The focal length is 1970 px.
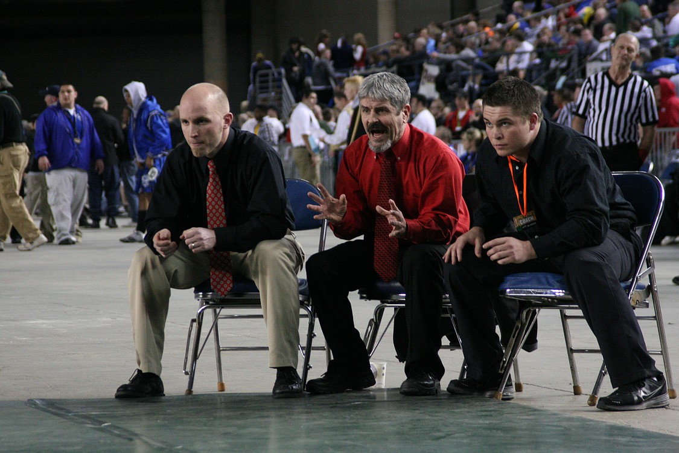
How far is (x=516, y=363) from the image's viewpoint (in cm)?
798

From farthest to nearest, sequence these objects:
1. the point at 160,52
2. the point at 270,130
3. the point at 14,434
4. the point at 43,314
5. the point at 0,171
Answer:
the point at 160,52
the point at 270,130
the point at 0,171
the point at 43,314
the point at 14,434

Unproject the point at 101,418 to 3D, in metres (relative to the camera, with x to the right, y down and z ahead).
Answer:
(-0.84, 0.68, 6.95)

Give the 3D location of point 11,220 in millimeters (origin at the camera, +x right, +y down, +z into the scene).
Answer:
(-3578, -62, 21422)

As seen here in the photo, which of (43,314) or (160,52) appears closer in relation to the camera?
(43,314)

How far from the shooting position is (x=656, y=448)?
5.96 meters

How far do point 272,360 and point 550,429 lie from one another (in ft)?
4.66

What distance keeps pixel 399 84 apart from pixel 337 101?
2033 centimetres

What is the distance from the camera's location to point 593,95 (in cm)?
1362

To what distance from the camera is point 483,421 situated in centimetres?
677

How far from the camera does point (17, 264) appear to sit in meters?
18.9

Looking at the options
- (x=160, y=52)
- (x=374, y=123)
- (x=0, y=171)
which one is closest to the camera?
(x=374, y=123)

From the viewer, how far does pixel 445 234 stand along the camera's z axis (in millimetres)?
7809

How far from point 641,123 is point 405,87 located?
588 centimetres

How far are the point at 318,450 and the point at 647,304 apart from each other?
209cm

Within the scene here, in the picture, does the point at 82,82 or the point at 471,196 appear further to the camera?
the point at 82,82

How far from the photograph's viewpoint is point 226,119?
8172 mm

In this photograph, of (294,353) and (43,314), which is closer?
(294,353)

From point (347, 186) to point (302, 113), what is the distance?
63.0 feet

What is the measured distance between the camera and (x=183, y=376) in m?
8.76

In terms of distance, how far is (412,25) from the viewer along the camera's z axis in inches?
2157

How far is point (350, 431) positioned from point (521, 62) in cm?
2800

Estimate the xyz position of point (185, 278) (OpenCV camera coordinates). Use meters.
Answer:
(-0.62, 0.21, 7.93)
